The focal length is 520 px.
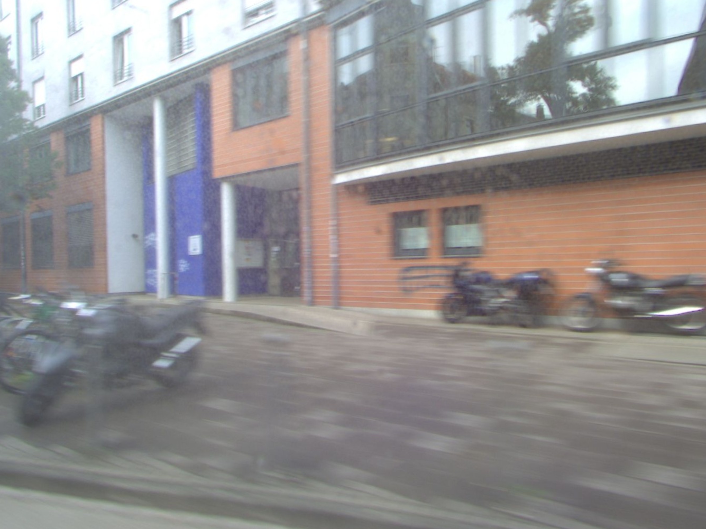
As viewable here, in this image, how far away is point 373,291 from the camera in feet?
40.5

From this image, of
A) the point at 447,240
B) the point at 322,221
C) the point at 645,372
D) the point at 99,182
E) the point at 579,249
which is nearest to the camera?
the point at 645,372

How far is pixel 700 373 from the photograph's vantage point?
6106mm

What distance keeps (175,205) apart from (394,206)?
383 inches

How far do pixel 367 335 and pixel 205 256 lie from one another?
9165 millimetres

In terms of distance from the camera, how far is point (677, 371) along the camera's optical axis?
6231mm

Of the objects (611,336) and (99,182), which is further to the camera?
(99,182)

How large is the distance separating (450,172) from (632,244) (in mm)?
3782

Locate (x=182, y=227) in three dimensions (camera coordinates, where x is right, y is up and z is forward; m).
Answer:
(-5.94, 1.24, 17.96)

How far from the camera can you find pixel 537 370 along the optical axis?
6.38 meters

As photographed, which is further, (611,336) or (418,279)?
(418,279)

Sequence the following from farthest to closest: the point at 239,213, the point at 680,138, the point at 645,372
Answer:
the point at 239,213
the point at 680,138
the point at 645,372

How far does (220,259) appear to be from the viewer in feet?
56.5

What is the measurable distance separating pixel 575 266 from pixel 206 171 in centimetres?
1187

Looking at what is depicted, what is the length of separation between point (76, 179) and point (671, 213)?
832 inches

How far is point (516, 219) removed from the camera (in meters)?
10.3

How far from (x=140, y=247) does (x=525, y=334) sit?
55.7 feet

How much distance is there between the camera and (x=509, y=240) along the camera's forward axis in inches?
409

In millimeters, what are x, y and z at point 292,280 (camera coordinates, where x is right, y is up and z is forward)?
(-2265, -590, 19286)

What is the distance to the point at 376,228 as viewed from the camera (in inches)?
485

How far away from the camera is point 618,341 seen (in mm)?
8095

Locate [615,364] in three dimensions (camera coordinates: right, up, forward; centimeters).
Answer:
(333, -123, 666)

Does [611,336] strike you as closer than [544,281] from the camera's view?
Yes
